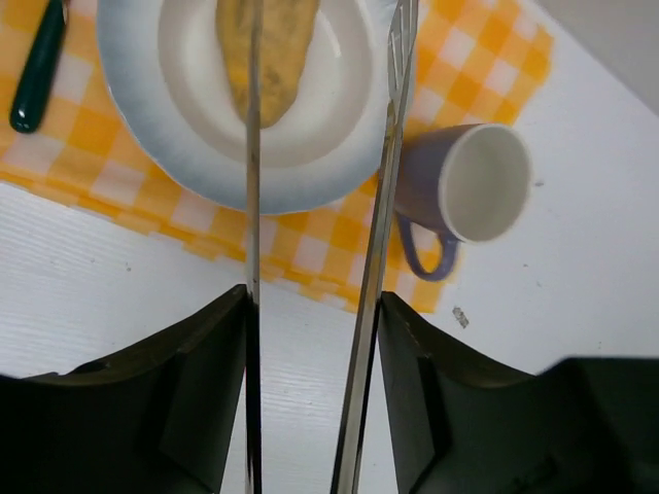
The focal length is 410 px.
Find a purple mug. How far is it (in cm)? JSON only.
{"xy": [463, 185], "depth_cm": 31.6}
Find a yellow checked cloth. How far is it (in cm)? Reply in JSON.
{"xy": [484, 51], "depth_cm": 34.2}
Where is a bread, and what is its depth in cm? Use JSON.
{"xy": [289, 20], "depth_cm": 26.3}
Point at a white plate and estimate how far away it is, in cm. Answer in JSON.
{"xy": [161, 57], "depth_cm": 24.1}
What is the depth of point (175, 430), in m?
0.079
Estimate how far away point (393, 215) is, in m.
0.357
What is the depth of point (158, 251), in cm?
29.3
